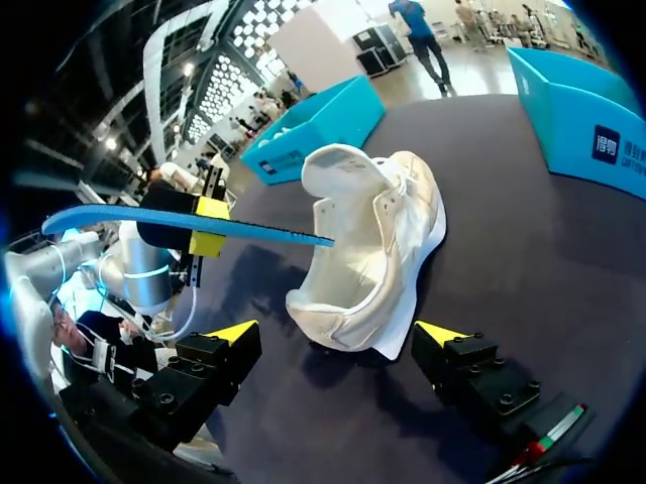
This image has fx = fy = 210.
Operator: What's the depth of the spot at x=333, y=341 in this frame? Roughly is fine. Tell me briefly.
Robot: Approximately 15 centimeters.
Operator: What is the distance between the camera and the spot at x=370, y=332? Roughly is fine. Tell me briefly.
Robot: It's roughly 16 centimeters from the lens.
Operator: What is the Euclidean distance between the shoe at x=373, y=242 and the insole at x=182, y=224? Roughly is fine. Tell me briefly.
Robot: Around 18 centimeters.
Operator: I need to know: is the shoe at x=373, y=242 nearer the camera than the insole at x=182, y=224 is? (Y/N)
Robot: N
Operator: Can you see whether the spot at x=274, y=273 or the spot at x=230, y=244 is farther from the camera? Tell me briefly.
Robot: The spot at x=230, y=244 is the more distant one.
Operator: Estimate the distance from the camera to the spot at x=281, y=118. Roughly is fine. Tell me briefly.
Robot: Estimated at 67 centimeters.
Operator: The spot at x=230, y=244 and the spot at x=254, y=129: distance? Roughly is fine. Tell me briefly.
Robot: It's about 647 centimeters.
Operator: How far into the scene is the spot at x=254, y=129, counting from the camera? Roughly is fine. Tell me briefly.
Robot: Maybe 547 centimeters.
